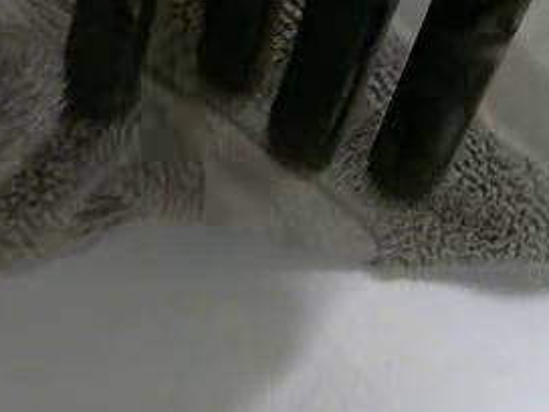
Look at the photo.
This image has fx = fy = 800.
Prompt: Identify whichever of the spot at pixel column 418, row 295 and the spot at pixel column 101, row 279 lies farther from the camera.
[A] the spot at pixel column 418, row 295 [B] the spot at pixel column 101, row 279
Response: A

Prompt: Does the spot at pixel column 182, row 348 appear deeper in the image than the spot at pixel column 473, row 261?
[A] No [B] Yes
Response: A

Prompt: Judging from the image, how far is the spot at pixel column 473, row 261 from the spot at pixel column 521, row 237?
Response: 1 in

